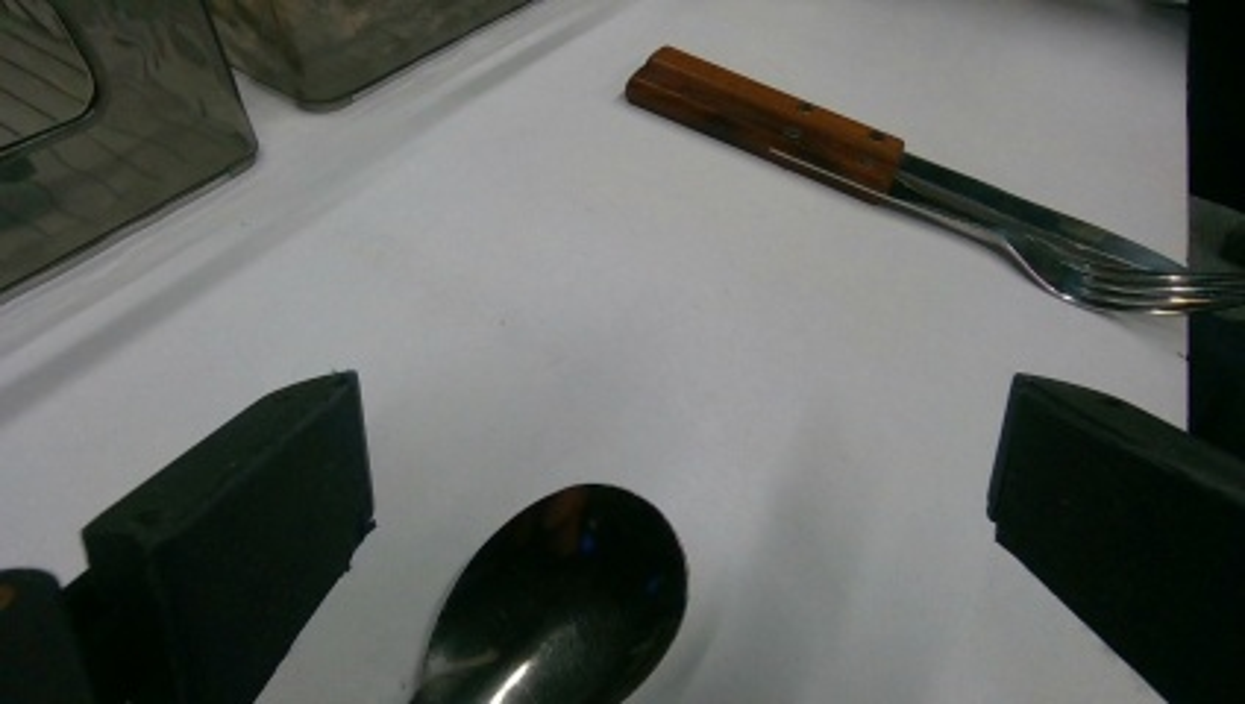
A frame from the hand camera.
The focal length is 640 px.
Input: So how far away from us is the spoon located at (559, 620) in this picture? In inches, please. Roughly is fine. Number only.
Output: 4
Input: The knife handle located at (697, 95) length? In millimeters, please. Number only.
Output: 97
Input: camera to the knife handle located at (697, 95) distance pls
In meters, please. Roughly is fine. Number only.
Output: 0.23
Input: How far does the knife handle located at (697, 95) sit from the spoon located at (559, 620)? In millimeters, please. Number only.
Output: 184
